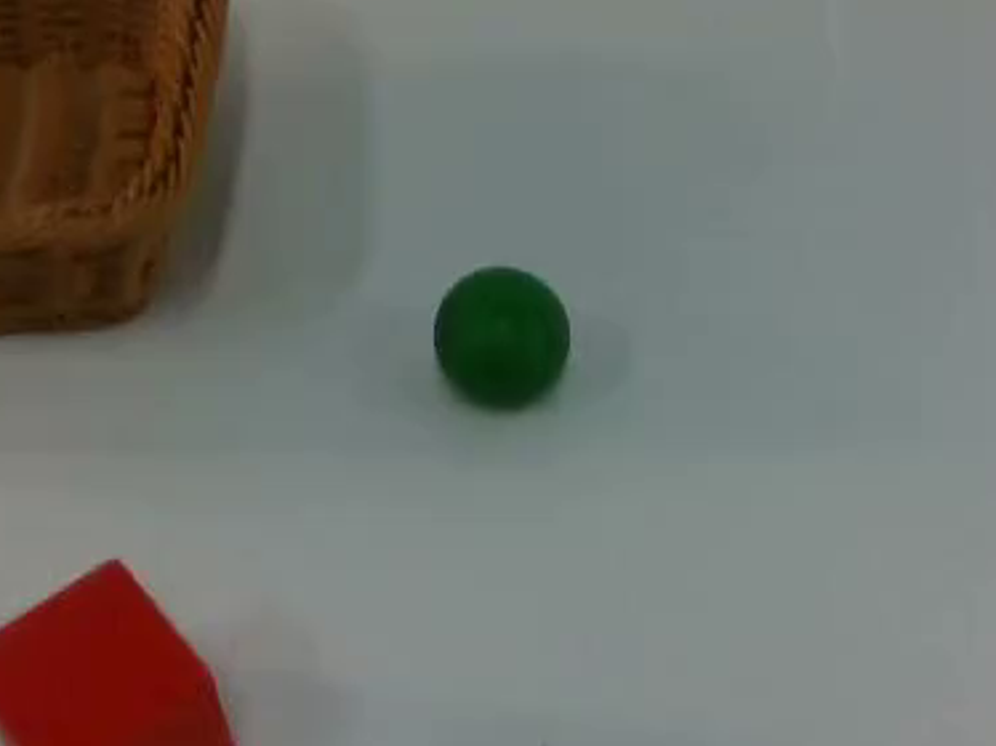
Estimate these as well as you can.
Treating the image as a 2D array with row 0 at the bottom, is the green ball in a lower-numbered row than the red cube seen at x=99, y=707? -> no
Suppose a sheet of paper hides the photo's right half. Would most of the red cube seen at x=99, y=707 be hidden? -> no
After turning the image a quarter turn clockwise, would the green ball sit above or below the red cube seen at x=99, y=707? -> below
